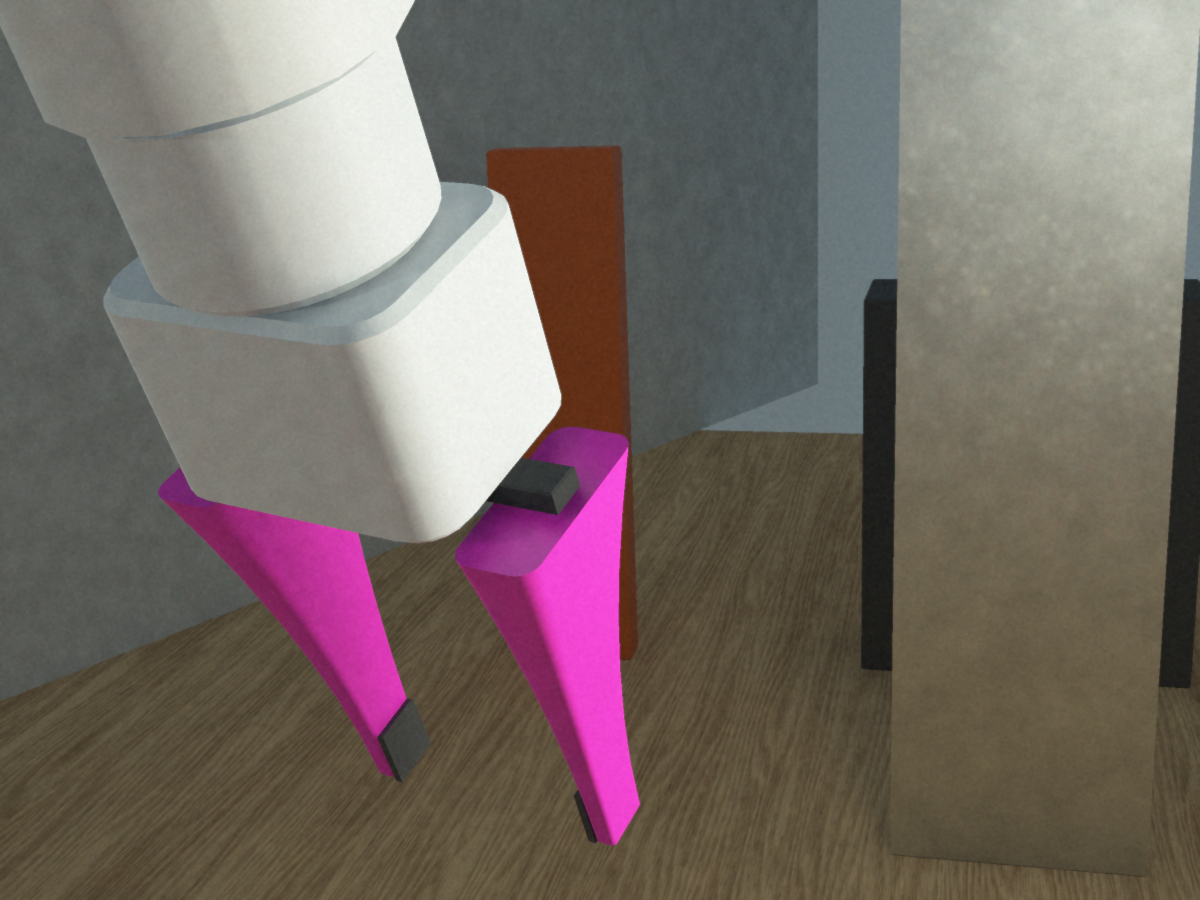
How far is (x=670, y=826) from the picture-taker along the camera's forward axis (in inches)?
87.09

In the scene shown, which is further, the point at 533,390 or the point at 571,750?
the point at 571,750

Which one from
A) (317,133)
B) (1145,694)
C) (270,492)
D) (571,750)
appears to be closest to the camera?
(317,133)

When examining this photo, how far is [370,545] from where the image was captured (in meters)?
3.42

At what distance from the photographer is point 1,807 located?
2346mm

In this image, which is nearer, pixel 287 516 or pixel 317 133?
pixel 317 133

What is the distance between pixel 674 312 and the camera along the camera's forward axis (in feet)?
13.91

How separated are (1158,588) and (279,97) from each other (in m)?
1.85

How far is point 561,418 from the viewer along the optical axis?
2.71 metres

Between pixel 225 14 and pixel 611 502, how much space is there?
13.0cm

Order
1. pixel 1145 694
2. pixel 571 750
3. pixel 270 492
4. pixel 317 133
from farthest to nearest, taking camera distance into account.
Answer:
1. pixel 1145 694
2. pixel 571 750
3. pixel 270 492
4. pixel 317 133

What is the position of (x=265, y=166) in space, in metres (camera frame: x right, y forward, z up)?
(-0.057, 0.259, 0.048)

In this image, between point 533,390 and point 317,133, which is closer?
point 317,133

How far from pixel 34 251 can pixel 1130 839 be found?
201.0 cm

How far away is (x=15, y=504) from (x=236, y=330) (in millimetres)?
2617

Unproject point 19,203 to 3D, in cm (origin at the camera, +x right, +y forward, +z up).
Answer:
(-100.4, 263.9, 42.6)

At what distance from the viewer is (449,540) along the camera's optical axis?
3524 millimetres

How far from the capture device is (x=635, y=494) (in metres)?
3.82

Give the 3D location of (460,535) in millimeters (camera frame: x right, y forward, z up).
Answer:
(-325, 3556, -199)

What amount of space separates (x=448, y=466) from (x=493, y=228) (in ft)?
0.15

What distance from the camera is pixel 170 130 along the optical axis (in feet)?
0.81

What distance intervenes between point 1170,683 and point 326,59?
260.1 cm

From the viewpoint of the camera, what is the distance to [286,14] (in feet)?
0.80
